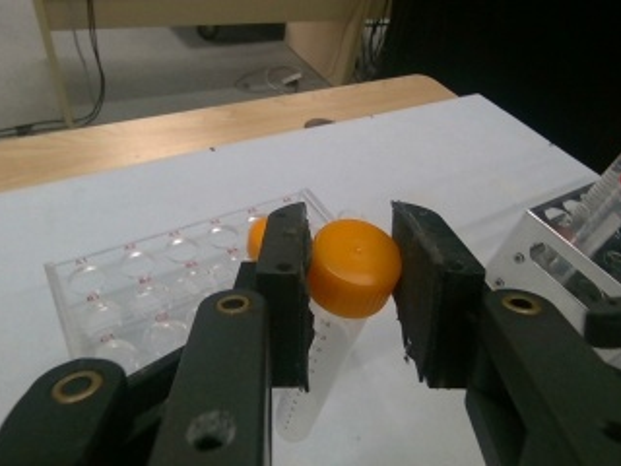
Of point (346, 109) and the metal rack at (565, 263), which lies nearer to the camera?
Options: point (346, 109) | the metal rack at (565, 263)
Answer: the metal rack at (565, 263)
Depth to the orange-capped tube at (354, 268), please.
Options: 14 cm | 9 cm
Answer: 9 cm
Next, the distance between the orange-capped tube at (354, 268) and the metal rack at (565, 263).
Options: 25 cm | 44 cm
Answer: 25 cm
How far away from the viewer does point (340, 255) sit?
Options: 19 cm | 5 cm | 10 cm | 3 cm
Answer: 10 cm
